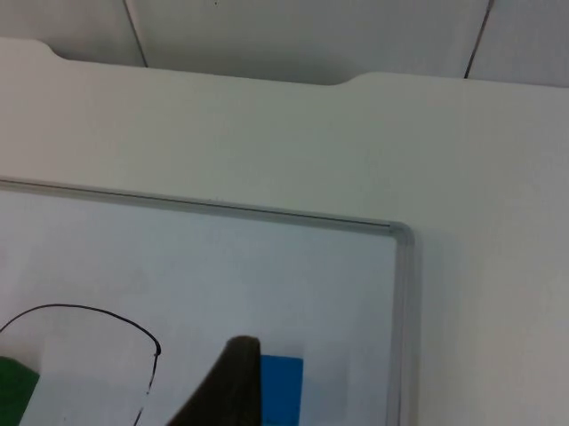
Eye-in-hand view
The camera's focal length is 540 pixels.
Prompt: Camera-wise, the point at (231, 358) or the point at (398, 413), which is closer? Use a full sentence.
Response: When the point at (231, 358) and the point at (398, 413) are compared by distance to the camera, the closer is the point at (231, 358).

Prompt: What's the 3D distance the point at (278, 208) to the point at (231, 358)? A rough figure will do. Reply in plain English.
Response: Straight-line distance, the point at (278, 208) to the point at (231, 358): 45 centimetres.

Prompt: Figure out the depth difference between the point at (436, 134) and the closer point at (398, 267)
A rough figure will do. Use a full sentence.
Response: The point at (436, 134) sits deeper in the scene than the point at (398, 267), by 9 centimetres.

Prompt: Is the gap between the camera and the point at (457, 248) smaller than 30 centimetres? Return a boolean.
Response: False

Prompt: What's the camera depth reading for the point at (232, 144)? A rough figure will do. Use a full sentence.
Response: Along the camera's viewing axis, the point at (232, 144) is 60 centimetres out.

Prompt: How much is the distance from the point at (457, 248) to the point at (398, 413)? A rough figure will do. Use a full sentence.
Response: The point at (457, 248) and the point at (398, 413) sit about 17 centimetres from each other.

